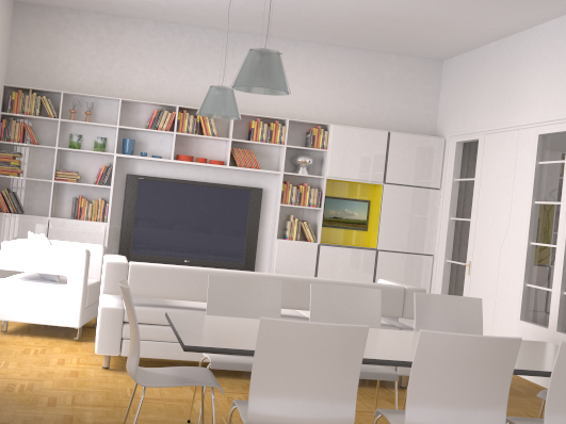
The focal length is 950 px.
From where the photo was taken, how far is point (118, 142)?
37.2ft

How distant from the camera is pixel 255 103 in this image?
462 inches

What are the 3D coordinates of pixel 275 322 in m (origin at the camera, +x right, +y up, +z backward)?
(-0.03, -0.46, -3.93)

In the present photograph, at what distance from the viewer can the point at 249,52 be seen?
277 inches

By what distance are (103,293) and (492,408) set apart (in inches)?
152

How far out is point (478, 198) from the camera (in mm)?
10603

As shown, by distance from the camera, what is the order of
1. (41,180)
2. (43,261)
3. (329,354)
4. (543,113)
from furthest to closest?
(41,180) > (543,113) > (43,261) > (329,354)

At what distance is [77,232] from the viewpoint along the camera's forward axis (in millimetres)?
10975

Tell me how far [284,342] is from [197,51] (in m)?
8.09

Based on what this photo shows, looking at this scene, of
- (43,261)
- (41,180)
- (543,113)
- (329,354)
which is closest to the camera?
(329,354)

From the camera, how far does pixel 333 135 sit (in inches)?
454

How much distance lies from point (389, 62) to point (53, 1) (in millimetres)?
4195

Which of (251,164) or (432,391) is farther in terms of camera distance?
(251,164)

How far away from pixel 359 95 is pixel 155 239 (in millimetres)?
3154

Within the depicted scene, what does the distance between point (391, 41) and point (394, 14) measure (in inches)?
57.8

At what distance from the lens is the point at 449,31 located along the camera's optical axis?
1029cm

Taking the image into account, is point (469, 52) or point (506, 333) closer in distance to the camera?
point (506, 333)

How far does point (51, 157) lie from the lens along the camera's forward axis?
1118cm

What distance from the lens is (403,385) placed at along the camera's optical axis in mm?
7831

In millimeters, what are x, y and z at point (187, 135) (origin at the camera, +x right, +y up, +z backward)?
(-1148, 912, -11303)

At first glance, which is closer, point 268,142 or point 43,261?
point 43,261

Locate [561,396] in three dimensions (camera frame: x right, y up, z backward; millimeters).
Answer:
(1256, -835, -4268)

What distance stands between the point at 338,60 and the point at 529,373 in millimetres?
7794
